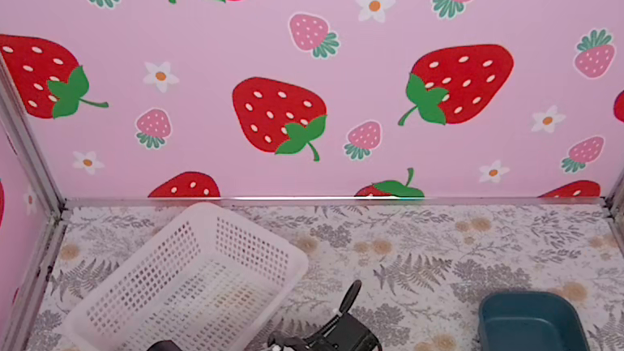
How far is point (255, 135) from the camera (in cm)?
116.2
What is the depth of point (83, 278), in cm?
112.0
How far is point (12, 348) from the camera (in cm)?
106.6
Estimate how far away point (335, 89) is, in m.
1.087
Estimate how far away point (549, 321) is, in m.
1.031
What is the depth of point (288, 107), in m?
1.114
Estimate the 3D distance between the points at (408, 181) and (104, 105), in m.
0.623
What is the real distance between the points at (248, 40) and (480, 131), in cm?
47.8
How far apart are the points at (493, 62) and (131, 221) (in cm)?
76.2
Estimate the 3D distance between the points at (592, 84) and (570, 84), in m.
0.042
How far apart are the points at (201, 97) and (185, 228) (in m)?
0.244
